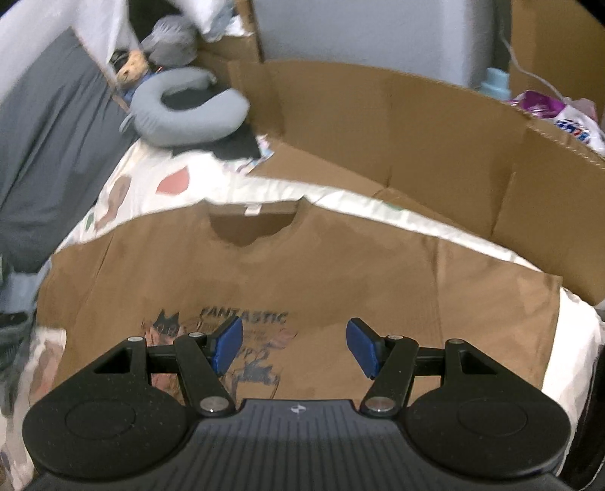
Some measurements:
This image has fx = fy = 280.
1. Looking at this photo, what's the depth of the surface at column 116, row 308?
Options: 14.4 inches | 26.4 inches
14.4 inches
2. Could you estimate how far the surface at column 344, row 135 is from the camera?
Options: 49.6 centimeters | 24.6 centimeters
49.6 centimeters
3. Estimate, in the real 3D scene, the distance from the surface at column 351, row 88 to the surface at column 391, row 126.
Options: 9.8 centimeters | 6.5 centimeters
9.8 centimeters
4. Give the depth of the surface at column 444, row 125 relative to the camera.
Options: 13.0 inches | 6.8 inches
13.0 inches
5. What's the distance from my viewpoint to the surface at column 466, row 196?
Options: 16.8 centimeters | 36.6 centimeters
36.6 centimeters
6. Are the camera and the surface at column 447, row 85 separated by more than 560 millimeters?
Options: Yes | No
No
